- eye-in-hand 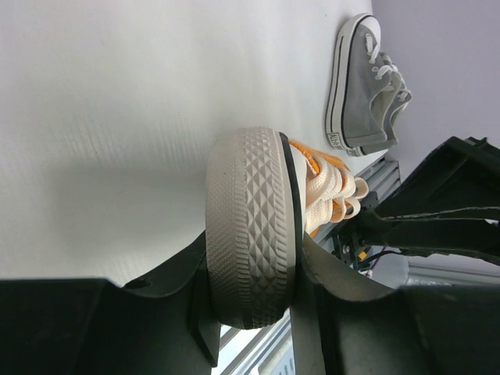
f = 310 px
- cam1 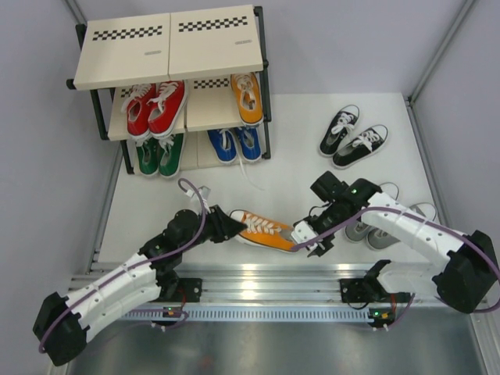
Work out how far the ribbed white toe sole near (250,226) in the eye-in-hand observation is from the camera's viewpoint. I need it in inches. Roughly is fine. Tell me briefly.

It's 4 inches away.

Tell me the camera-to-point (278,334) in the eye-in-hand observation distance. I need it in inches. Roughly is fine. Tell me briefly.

Point (278,334) in the eye-in-hand observation sits about 13 inches away.

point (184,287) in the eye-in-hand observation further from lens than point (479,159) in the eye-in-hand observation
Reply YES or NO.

NO

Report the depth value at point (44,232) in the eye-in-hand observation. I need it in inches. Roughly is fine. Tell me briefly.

Close to 7 inches.

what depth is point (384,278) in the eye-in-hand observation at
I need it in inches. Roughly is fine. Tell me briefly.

Estimated at 25 inches.

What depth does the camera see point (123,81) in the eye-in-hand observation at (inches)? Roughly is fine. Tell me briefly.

The camera is 8 inches from point (123,81) in the eye-in-hand observation.

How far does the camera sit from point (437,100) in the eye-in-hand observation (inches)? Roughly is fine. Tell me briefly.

About 26 inches from the camera.

